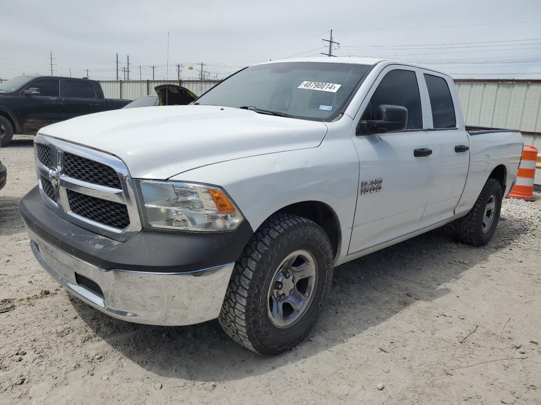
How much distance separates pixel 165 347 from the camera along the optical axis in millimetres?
2695

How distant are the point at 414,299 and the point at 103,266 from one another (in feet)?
8.24

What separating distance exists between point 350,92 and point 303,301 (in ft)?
4.92

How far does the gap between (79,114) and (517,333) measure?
39.0 ft

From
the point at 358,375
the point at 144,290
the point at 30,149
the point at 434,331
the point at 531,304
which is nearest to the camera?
the point at 144,290

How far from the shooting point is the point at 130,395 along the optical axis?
2260 millimetres

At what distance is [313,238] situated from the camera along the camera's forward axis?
2650 mm

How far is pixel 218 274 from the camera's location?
7.22 ft

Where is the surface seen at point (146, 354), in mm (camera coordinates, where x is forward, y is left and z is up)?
(2613, 730, -894)

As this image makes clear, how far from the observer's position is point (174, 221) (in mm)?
2154

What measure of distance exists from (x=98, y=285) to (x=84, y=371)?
0.54 metres

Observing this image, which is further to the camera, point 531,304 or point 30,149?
point 30,149

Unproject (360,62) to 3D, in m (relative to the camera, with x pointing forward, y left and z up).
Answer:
(3.47, -0.70, 1.09)

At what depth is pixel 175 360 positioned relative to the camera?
259 centimetres

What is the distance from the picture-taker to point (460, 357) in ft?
9.22

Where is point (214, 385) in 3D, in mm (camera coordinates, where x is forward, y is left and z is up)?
(2389, 303, -982)

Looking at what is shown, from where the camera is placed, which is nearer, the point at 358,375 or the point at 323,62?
the point at 358,375

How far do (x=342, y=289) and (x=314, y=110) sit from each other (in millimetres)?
1511

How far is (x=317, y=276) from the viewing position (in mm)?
2807

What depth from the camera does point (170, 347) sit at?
106 inches

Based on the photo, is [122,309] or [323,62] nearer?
[122,309]

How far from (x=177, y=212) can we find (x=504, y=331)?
2.53 meters

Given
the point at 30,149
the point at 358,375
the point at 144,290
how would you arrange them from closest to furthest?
1. the point at 144,290
2. the point at 358,375
3. the point at 30,149
